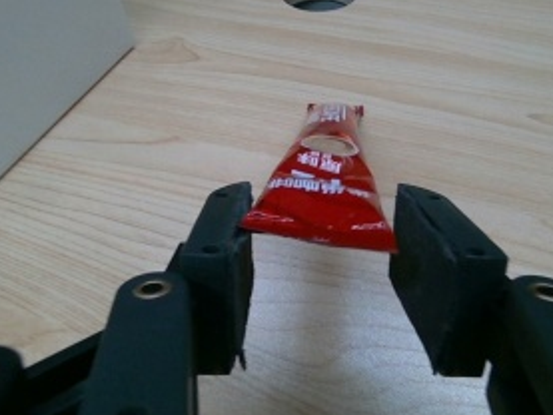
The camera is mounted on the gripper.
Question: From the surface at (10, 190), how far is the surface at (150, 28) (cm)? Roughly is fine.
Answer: 13 centimeters

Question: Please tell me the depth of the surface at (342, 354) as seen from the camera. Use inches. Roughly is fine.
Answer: 6 inches

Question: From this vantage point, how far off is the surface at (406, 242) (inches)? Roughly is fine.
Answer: 4 inches

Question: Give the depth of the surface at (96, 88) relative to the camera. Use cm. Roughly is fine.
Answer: 23 centimeters

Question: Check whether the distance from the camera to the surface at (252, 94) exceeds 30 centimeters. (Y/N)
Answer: N

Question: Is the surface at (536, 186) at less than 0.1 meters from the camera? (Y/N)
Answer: N

